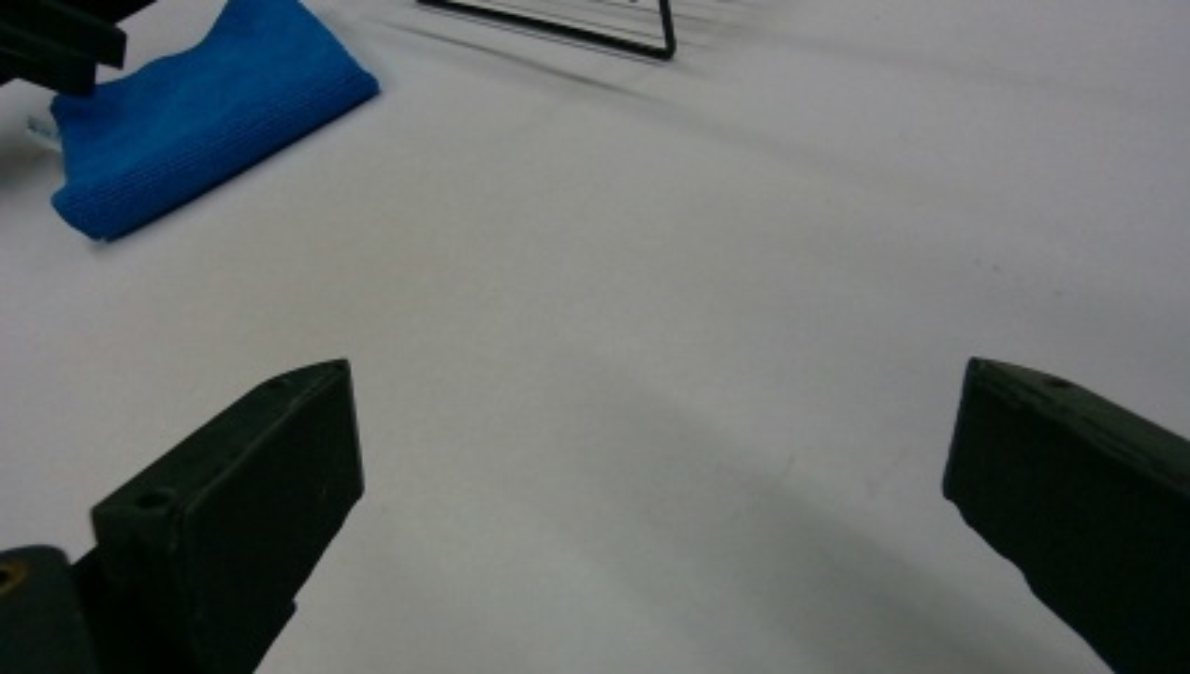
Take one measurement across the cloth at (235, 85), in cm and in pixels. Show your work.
Actual size ≈ 14.3 cm
Opposite edges: (66, 181), (330, 33)
Size in pixels = sqrt((330 - 66)^2 + (181 - 33)^2) = 303 px
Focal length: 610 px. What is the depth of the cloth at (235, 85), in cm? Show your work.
Depth = focal length * actual size / size in pixels = 610 * 14.3 / 303 = 28.8 cm
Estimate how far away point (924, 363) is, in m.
0.15
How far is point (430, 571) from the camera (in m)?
0.15
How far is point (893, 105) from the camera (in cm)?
21.2
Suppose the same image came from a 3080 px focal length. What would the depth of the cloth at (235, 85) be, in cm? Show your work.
Depth = focal length * actual size / size in pixels = 3080 * 14.3 / 303 = 145.4 cm
